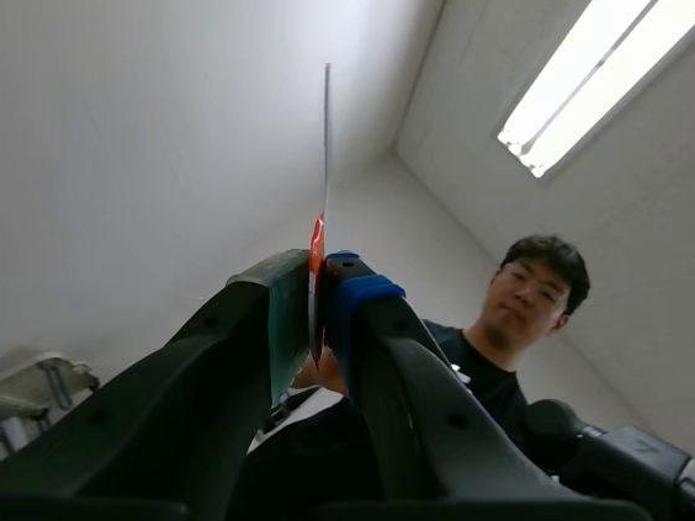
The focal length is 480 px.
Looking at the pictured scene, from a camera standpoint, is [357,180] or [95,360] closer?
[95,360]

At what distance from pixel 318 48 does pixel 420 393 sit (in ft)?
5.14

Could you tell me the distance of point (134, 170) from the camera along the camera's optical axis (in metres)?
1.41

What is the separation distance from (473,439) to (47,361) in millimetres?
2073

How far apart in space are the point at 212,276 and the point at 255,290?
2.47 m

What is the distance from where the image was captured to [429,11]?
1707 millimetres

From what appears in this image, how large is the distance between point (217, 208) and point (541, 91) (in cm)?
127.8

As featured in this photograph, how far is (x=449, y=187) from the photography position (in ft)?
8.18

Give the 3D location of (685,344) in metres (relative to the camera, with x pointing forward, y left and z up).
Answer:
(1.845, -1.341, -0.333)

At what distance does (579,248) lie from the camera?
1.99m

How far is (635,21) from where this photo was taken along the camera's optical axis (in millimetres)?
1253

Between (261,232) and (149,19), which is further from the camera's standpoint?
(261,232)

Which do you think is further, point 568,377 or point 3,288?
point 568,377

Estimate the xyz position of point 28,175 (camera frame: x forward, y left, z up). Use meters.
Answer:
(1.167, 0.762, 0.204)

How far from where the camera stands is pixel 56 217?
1.35 meters

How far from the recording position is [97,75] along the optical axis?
1.05m

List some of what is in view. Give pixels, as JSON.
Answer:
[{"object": "thin pale strip", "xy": [327, 148]}, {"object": "person", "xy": [530, 320]}]

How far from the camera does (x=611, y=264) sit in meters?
1.90
